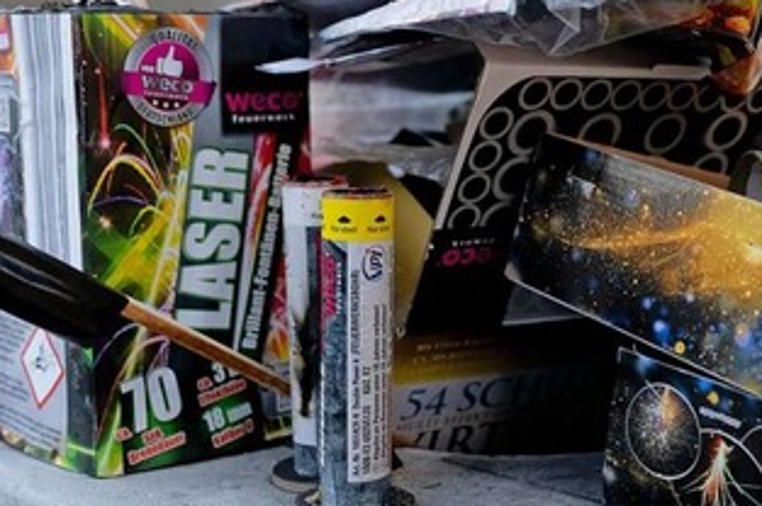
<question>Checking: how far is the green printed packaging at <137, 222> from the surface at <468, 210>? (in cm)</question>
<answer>16.3 cm</answer>
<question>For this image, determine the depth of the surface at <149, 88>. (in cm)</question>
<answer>102.1 cm</answer>
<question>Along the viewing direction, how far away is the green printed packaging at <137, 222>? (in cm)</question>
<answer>103.1 cm</answer>
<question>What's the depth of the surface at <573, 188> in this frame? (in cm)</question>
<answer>102.2 cm</answer>
